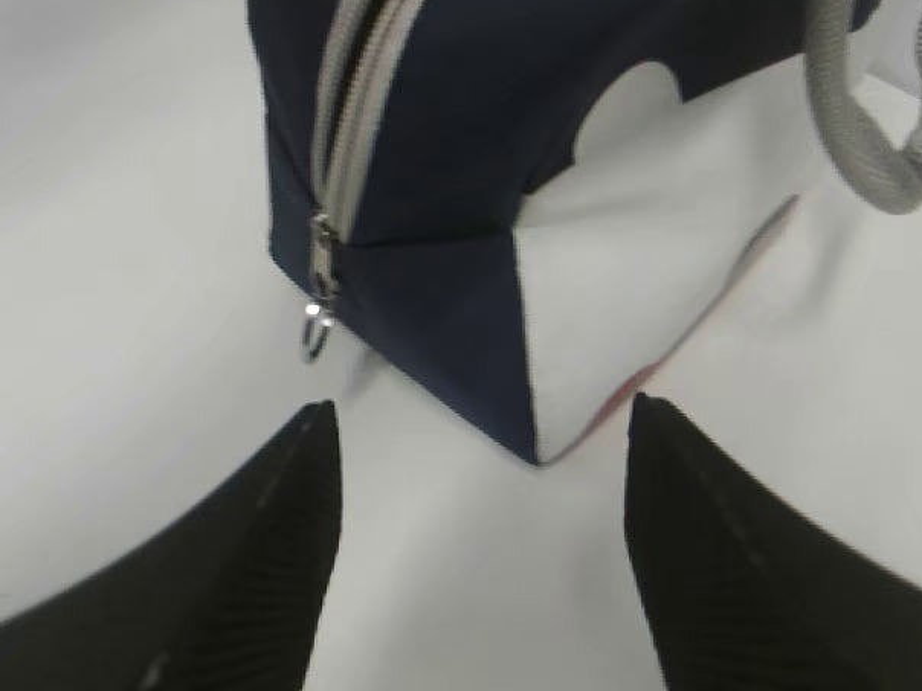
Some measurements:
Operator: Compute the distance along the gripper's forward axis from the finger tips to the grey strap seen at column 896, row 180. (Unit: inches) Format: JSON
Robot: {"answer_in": 4.2}
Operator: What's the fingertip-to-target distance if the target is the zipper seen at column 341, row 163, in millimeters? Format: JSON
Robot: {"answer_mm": 97}
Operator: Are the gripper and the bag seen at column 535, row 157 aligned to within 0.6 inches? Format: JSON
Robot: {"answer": false}
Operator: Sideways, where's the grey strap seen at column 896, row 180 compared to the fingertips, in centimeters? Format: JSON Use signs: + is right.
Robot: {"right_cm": 12.0}
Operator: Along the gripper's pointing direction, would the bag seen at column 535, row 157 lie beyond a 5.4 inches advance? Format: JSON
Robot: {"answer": false}
